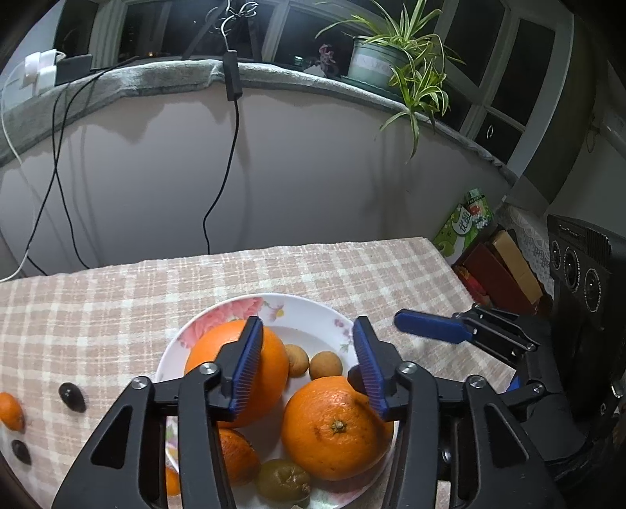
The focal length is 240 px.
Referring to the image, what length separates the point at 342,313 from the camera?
24.6 cm

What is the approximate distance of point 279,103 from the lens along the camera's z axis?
285 millimetres

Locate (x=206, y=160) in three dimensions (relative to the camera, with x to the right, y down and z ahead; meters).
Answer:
(-0.149, -0.145, 0.309)

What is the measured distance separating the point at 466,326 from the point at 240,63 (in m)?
0.366

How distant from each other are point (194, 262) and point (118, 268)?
0.093 meters

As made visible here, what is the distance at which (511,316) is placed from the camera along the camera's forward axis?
130mm

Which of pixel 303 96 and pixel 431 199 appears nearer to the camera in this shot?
pixel 303 96

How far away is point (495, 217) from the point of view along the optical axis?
89.0cm

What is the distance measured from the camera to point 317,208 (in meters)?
0.472

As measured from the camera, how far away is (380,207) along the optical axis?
542 mm

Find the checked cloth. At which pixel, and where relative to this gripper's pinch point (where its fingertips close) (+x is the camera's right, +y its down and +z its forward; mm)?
[274, 274], offset (-36, -19, 128)

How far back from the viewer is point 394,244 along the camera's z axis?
0.362 metres

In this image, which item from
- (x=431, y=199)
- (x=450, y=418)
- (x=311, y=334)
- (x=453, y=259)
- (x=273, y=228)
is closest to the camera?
(x=450, y=418)

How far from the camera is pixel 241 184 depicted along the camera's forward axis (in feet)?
1.199

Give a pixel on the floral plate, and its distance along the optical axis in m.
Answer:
(313, 309), 0.202 m

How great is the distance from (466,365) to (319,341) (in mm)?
199

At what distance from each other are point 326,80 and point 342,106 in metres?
0.053

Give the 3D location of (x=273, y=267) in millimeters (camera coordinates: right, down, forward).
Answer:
(-39, 8, 266)

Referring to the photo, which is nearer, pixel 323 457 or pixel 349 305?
pixel 323 457
